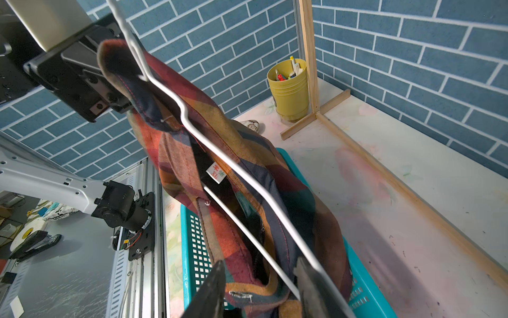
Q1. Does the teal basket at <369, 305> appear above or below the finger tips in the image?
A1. below

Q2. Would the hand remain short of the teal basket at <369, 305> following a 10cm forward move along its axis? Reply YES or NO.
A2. NO

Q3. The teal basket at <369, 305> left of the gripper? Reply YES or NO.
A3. NO

